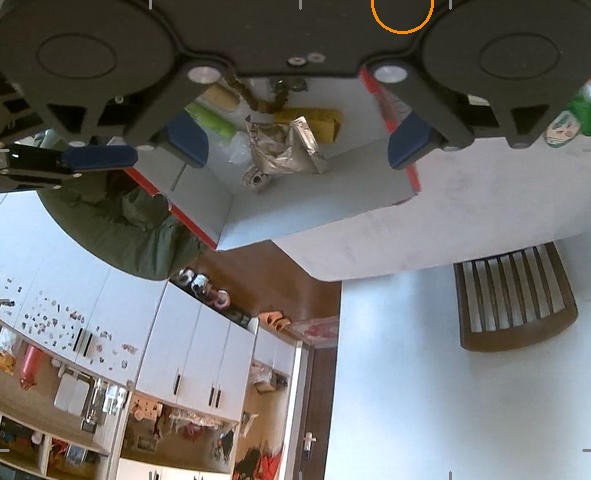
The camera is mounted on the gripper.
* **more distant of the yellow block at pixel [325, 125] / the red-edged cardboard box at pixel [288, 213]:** red-edged cardboard box
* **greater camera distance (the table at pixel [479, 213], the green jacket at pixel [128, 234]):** green jacket
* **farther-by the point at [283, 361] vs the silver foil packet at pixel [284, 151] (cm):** 255.9
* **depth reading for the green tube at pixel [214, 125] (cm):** 36.7
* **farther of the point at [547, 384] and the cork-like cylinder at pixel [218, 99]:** point at [547, 384]
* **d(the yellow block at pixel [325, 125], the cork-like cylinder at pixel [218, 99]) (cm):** 12.7
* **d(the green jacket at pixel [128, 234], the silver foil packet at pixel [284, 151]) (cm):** 53.7
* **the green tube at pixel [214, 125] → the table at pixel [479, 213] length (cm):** 41.5
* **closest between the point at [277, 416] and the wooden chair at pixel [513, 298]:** wooden chair at pixel [513, 298]
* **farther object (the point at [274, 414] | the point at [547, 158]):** point at [274, 414]
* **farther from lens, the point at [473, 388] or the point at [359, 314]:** point at [359, 314]
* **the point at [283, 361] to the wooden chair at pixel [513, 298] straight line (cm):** 234.6
